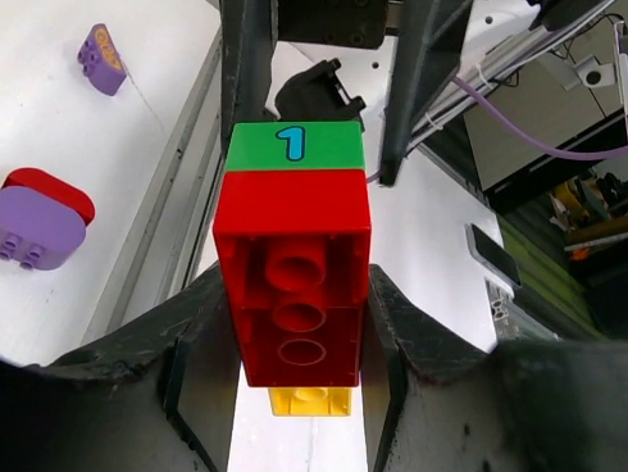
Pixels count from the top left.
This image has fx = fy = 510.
How far is the point at (x=213, y=19) from where the picture was taken (m)?
That's 0.679 m.
Length of the straight line joining the point at (x=623, y=295) and the point at (x=148, y=371) (m)?
Just about 4.656 m.
Which lies at the greater depth: the point at (x=360, y=335) or the point at (x=109, y=346)?
Looks like the point at (x=360, y=335).
How far does the point at (x=549, y=132) lie from the point of view of this shot (m)?
That's 3.564 m.
Can you estimate how far the point at (x=142, y=167) is from the point at (x=109, y=346) (m)?
It's about 0.421 m.
distance camera the point at (x=148, y=371)
Report lengths in m.
Approximately 0.069 m.
